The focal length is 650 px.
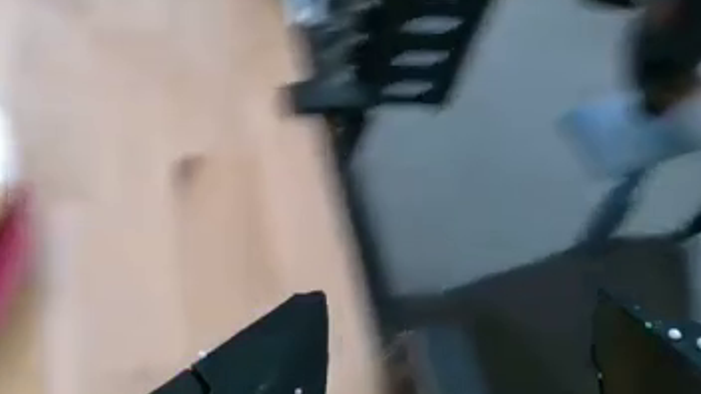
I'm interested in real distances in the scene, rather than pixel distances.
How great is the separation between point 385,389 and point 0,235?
198 mm

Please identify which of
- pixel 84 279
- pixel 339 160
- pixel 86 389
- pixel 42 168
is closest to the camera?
pixel 86 389

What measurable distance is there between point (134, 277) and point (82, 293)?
2.5 centimetres

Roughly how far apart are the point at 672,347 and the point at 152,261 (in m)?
0.31

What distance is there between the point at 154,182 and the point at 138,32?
0.477 feet

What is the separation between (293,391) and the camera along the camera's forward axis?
0.08 metres

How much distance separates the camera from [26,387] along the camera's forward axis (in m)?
0.29

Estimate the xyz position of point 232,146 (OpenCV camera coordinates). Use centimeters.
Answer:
(-7.5, -3.3, 42.2)

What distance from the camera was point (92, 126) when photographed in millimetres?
407

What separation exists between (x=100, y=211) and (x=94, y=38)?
157 millimetres

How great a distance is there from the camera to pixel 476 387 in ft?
0.96

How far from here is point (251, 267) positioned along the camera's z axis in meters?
0.36

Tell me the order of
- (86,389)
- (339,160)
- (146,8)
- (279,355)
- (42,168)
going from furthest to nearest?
(146,8), (339,160), (42,168), (86,389), (279,355)

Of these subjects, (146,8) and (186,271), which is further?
(146,8)

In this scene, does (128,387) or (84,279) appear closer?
(128,387)

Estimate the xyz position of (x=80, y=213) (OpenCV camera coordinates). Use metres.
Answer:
(-0.147, 0.009, 0.363)

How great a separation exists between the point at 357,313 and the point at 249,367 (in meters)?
0.29

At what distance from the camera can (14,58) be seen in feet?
1.41

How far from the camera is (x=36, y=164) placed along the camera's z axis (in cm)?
37.8

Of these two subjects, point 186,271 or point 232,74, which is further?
point 232,74

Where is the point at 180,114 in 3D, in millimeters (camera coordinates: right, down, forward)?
(-111, -54, 430)

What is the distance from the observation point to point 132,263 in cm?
34.8

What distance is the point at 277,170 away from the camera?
1.368ft
